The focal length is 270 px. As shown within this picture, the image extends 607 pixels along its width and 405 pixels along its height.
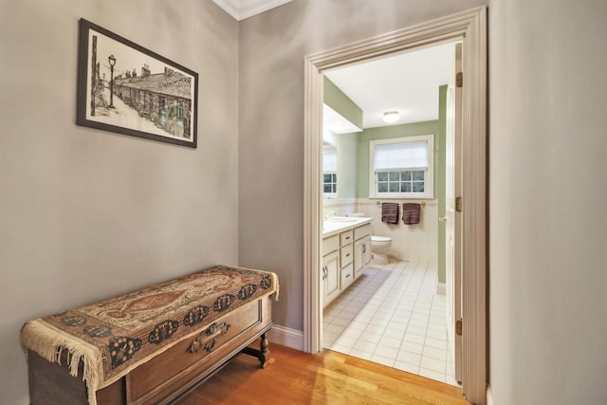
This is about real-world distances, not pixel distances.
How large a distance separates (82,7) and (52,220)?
3.44 feet

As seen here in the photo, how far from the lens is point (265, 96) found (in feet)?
6.91

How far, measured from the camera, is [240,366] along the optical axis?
1798 mm

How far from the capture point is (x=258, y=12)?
2143 millimetres

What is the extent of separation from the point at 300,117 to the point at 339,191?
107 inches

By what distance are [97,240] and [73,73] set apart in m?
0.82

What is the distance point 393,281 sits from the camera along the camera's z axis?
372cm

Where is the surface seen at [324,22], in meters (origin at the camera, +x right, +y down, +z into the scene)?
(0.15, -1.26, 1.88)

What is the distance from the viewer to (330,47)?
1.85 metres

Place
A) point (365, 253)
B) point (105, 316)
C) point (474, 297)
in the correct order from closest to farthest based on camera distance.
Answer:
point (105, 316) < point (474, 297) < point (365, 253)

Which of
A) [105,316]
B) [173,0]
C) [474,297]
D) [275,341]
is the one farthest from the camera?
[275,341]

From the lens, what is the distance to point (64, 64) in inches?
49.7

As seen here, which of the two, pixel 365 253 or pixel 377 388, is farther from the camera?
pixel 365 253

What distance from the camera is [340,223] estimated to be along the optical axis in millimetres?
3342

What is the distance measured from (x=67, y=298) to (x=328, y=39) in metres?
2.13

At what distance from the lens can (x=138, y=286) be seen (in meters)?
1.56

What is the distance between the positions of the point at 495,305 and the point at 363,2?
1923 millimetres

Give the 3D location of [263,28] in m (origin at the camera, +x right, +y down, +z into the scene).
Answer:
(-0.32, -1.37, 2.12)

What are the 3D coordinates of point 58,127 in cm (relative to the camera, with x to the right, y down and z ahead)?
(-114, -35, 125)

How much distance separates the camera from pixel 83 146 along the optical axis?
1333 mm

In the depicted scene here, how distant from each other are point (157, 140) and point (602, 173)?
1.87m

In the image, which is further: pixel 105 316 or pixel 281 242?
pixel 281 242

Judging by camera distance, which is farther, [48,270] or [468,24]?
[468,24]
